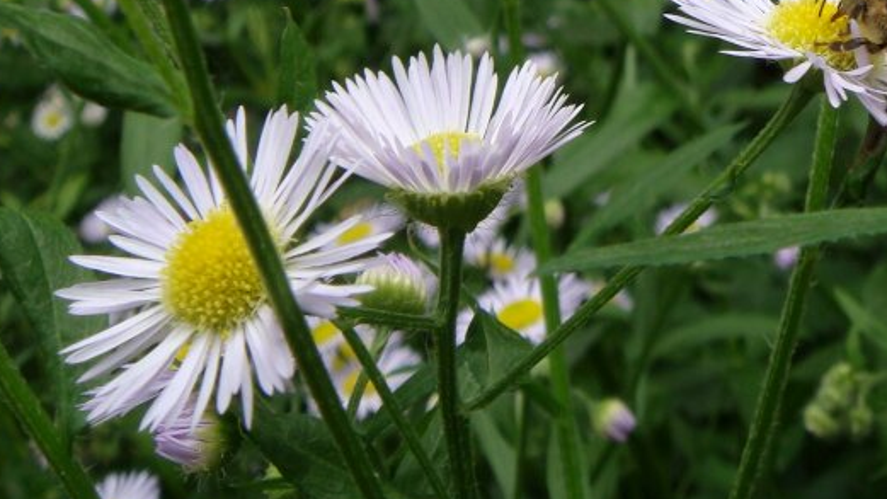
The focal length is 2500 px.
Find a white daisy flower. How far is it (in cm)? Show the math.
Position in the image: (210, 283)
Edge pixels: (94, 419), (315, 150)
Span in the image = sqrt((315 - 94)^2 + (419 - 150)^2) = 348 px
Real span: about 2.3 cm
Depth = focal length * real span / span in the image = 2500 * 2.3 / 348 = 16.5 cm
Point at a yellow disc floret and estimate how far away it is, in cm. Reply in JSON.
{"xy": [211, 276], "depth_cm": 16.7}
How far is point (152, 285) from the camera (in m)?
0.169
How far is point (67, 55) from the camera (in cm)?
14.9
